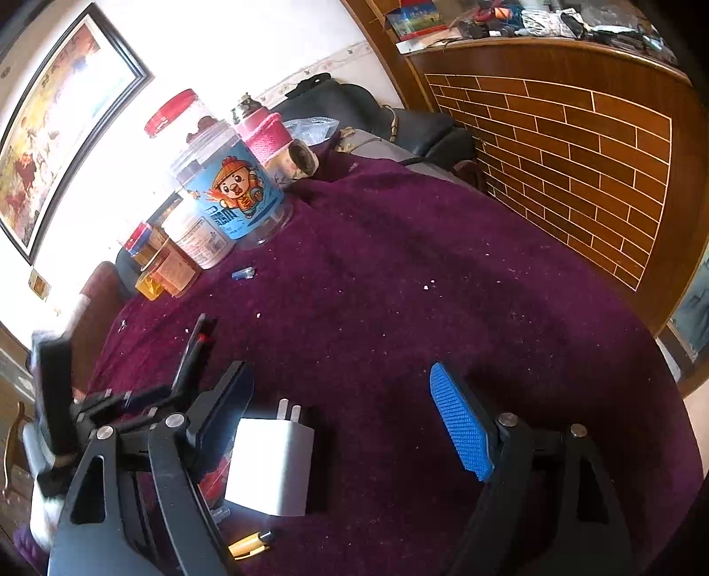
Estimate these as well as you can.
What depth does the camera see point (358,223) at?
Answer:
approximately 24.8 cm
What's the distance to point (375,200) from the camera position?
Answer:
approximately 22.5 cm
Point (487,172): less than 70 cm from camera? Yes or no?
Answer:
no
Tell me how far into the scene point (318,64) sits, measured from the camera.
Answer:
approximately 113.9 cm
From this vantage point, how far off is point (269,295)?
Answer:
approximately 26.1 cm
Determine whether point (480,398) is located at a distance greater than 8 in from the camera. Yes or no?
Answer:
no
